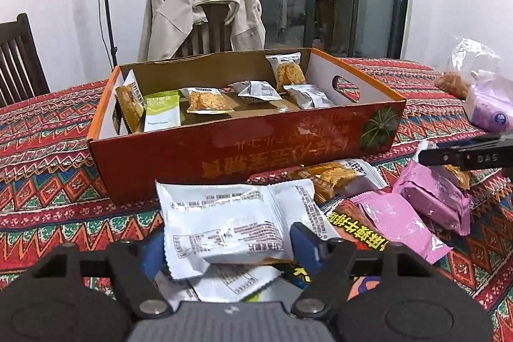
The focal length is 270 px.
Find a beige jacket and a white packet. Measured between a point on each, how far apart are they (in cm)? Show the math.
Beige jacket: pixel (174, 3), depth ≈ 97.5 cm
White packet: pixel (252, 91), depth ≈ 36.3 cm
Gap across the image ≈ 63.6 cm
Depth gap = 97.5 - 36.3 = 61.2 cm
Straight-line distance = √(gap across the image² + depth gap²) = √(63.6² + 61.2²) = 88.3 cm
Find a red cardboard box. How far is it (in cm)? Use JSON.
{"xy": [244, 143], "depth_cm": 22.2}
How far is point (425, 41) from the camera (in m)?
1.975
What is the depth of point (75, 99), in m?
0.436
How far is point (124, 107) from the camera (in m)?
0.306
